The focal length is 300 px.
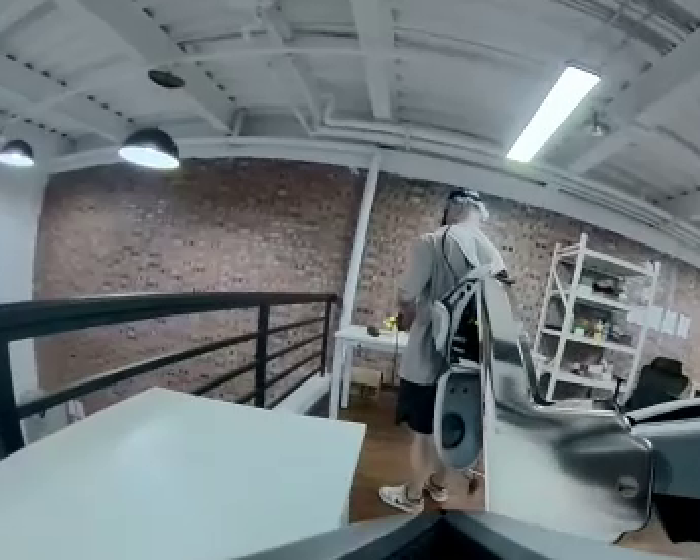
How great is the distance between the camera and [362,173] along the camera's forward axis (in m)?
3.51

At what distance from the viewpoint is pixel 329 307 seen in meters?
3.29

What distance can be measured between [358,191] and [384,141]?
24.89 inches

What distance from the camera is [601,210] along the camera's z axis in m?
2.85

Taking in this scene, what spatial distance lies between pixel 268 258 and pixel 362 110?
191.0 cm

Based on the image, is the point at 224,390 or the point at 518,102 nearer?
the point at 518,102

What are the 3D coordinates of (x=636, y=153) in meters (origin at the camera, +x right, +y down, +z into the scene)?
(2.634, -1.476, 2.204)

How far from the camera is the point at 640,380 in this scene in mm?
2013

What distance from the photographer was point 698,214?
202.4 centimetres

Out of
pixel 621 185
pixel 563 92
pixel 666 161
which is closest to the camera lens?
pixel 563 92

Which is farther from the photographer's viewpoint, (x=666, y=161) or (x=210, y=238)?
(x=210, y=238)

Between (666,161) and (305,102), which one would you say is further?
(305,102)

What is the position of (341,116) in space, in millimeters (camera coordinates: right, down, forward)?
(-152, -1812, 3449)

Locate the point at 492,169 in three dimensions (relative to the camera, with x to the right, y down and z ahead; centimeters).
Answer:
(148.2, -129.5, 318.1)

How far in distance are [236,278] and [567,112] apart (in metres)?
3.52

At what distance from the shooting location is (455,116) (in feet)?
9.96

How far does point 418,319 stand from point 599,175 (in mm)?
3353

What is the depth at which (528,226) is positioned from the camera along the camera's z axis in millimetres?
3087

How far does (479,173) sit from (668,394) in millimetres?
2989

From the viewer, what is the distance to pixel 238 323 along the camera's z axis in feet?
12.13

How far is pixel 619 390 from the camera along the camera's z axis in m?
2.14

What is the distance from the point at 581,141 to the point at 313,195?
2784 millimetres

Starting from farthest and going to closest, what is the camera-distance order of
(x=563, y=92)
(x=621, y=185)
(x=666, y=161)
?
(x=621, y=185) > (x=666, y=161) > (x=563, y=92)
